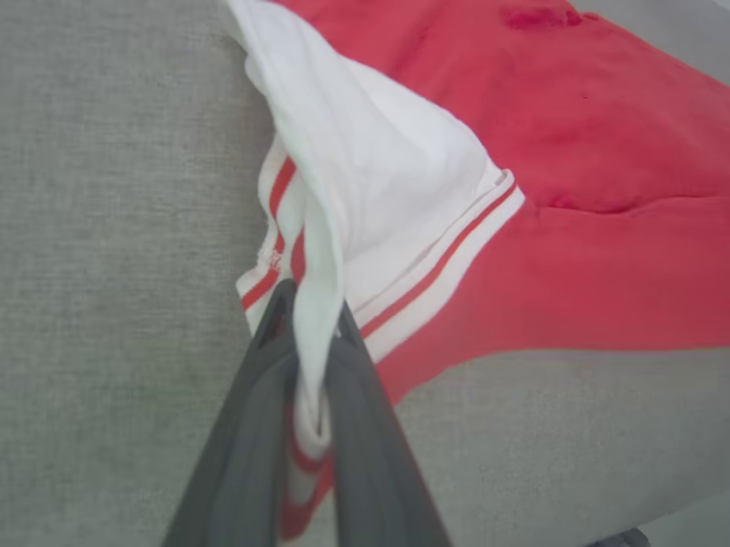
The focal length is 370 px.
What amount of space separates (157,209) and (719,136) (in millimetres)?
414

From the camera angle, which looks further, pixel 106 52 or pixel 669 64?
pixel 669 64

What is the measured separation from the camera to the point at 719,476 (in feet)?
0.876

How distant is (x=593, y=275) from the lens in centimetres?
21.9

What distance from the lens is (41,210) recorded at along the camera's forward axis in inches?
5.14

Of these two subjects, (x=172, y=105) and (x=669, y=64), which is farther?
(x=669, y=64)

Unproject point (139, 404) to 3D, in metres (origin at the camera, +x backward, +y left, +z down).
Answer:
(-0.134, 0.086, 0.050)

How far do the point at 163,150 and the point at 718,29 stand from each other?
570 mm

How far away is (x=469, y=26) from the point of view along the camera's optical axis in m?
0.230

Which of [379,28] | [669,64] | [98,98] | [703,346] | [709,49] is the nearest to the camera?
[98,98]

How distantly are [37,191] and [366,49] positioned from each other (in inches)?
6.55

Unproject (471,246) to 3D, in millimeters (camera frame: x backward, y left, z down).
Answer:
(-172, -47, -12)

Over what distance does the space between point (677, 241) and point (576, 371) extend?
12.1 cm

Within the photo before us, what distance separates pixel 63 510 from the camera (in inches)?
4.73

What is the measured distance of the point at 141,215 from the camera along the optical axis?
0.471ft

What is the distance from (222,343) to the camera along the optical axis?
14.9cm

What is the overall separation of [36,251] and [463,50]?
0.241 meters

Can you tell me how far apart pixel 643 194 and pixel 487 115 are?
127 millimetres

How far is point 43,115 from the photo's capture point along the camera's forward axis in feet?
0.447

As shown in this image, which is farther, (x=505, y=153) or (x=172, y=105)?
(x=505, y=153)

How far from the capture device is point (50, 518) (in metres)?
0.118

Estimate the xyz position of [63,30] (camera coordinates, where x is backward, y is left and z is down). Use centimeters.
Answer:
(-14.5, 13.4, -10.9)

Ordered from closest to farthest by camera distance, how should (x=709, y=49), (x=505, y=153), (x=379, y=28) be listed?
(x=379, y=28) < (x=505, y=153) < (x=709, y=49)
